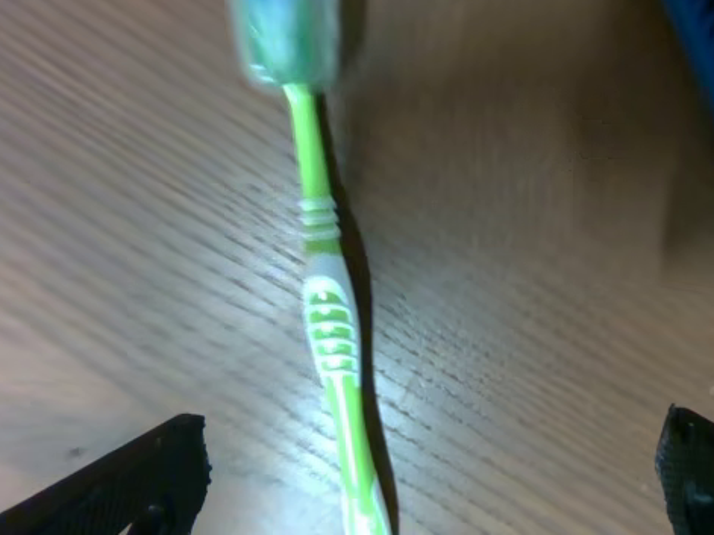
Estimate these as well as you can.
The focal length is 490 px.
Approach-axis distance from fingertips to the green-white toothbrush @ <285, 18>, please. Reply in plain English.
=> 4.2 centimeters along the approach axis.
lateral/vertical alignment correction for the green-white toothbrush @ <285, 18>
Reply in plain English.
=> It needs 2.7 centimeters to the left and 7.3 centimeters up.
